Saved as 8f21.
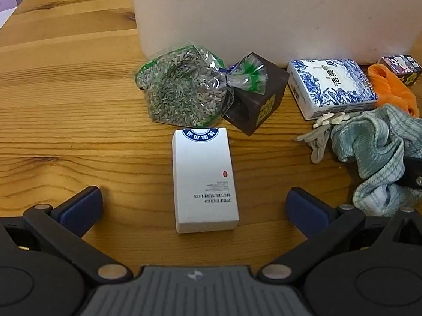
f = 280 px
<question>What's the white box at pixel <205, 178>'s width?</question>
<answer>~1.2in.</answer>
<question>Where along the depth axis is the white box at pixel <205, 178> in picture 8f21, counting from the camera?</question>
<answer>~5.6in.</answer>
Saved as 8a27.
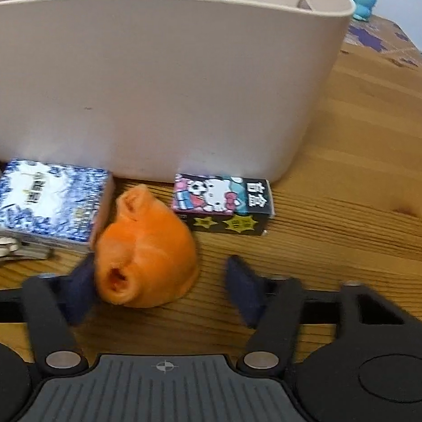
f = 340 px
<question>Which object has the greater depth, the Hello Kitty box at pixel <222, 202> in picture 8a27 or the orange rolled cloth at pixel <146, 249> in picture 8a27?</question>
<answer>The Hello Kitty box.</answer>
